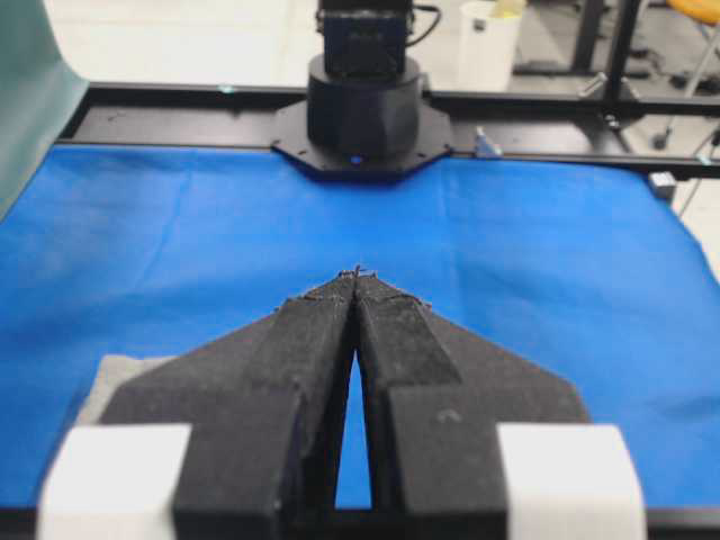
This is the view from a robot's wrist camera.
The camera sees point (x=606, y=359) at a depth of 0.107 metres.
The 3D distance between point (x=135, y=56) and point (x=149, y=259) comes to 2.665 metres.
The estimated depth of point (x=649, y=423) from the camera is 0.094 metres.
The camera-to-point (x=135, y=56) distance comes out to 3.024 metres.
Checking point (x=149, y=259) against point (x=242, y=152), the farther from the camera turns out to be point (x=242, y=152).
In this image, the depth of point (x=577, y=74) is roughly 2.915 metres.
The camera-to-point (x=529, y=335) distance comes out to 0.143 metres.
